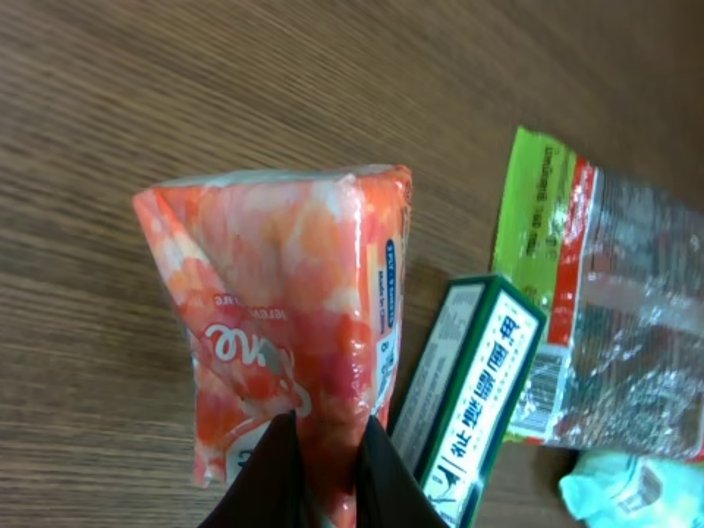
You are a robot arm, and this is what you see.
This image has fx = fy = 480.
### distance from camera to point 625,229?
roughly 21.2 cm

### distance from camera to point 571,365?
roughly 19.7 cm

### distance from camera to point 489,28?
roughly 22.3 cm

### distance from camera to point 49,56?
roughly 12.1 cm

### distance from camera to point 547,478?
roughly 23.0 cm

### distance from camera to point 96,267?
roughly 12.5 cm

